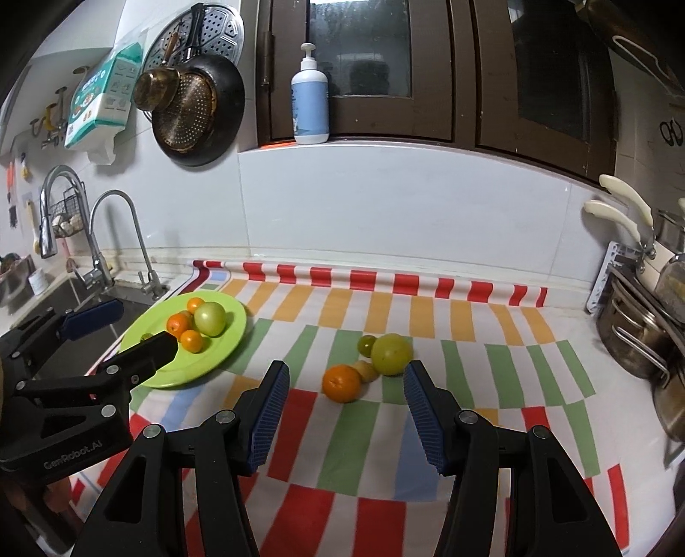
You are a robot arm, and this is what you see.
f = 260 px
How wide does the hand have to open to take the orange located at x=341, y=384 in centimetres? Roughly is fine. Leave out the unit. 4
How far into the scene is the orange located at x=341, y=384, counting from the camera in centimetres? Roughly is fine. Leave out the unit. 26
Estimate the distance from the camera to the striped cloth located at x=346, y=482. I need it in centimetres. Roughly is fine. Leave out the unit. 19
